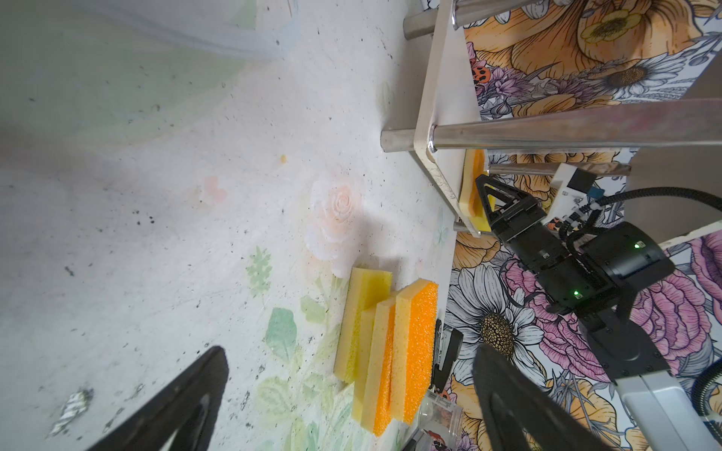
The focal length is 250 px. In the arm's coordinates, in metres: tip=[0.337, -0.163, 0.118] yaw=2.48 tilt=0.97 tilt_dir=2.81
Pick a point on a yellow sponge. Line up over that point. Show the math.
Yellow sponge: at (369, 284)
Spot straight below the gripper: (209, 282)
Gap right in the picture ≈ 0.162 m
Gap up in the picture ≈ -0.058 m
Picture right, in the arm's axes = (cos(yaw), sin(yaw)) = (cos(2.48), sin(2.48)) = (-0.789, 0.614)
Picture up, in the arm's axes = (-sin(yaw), cos(yaw)) = (-0.614, -0.789)
Move = gap right × picture right + gap up × picture up = 0.162 × (-0.789, 0.614) + (-0.058) × (-0.614, -0.789) = (-0.092, 0.145) m
Target = tip + move = (0.337, -0.163) + (-0.092, 0.145) = (0.245, -0.018) m
Distance to move = √((-0.092)² + 0.145²) = 0.172 m
Lined up before moving (within 0.02 m)? 0.172 ≥ 0.02, so no
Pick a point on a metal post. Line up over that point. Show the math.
Metal post: at (542, 129)
Spot straight below the gripper: (209, 282)
Gap right in the picture ≈ 0.227 m
Gap up in the picture ≈ 0.097 m
Picture right, in the arm's axes = (cos(yaw), sin(yaw)) = (cos(2.48), sin(2.48)) = (-0.789, 0.614)
Picture up, in the arm's axes = (-sin(yaw), cos(yaw)) = (-0.614, -0.789)
Move = gap right × picture right + gap up × picture up = 0.227 × (-0.789, 0.614) + 0.097 × (-0.614, -0.789) = (-0.239, 0.063) m
Target = tip + move = (0.337, -0.163) + (-0.239, 0.063) = (0.098, -0.100) m
Distance to move = √((-0.239)² + 0.063²) = 0.247 m
Lined up before moving (within 0.02 m)? 0.247 ≥ 0.02, so no
